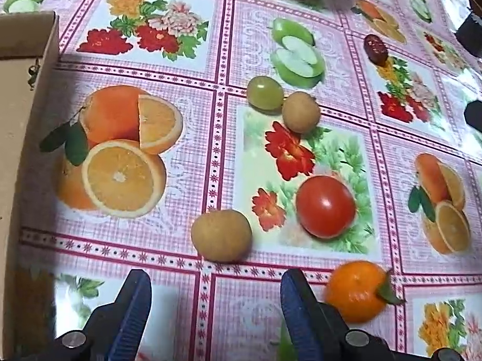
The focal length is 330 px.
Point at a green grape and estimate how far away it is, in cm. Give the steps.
Pixel: (265, 93)
Edge pixels: (247, 87), (283, 102)
Span in pixels = sqrt((283 - 247)^2 + (102 - 87)^2) = 39 px
Physical span ≈ 2.6 cm
Distance = focal length * physical span / span in pixels = 330 * 2.6 / 39 = 22.0 cm
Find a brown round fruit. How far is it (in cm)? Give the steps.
Pixel: (222, 235)
Edge pixels: (191, 236), (253, 236)
Span in pixels = 253 - 191 = 62 px
Physical span ≈ 3.0 cm
Distance = focal length * physical span / span in pixels = 330 * 3.0 / 62 = 16.0 cm
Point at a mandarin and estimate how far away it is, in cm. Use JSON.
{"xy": [358, 290], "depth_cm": 13.9}
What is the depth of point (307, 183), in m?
0.171
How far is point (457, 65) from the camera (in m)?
0.325
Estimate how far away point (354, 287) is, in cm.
14.1
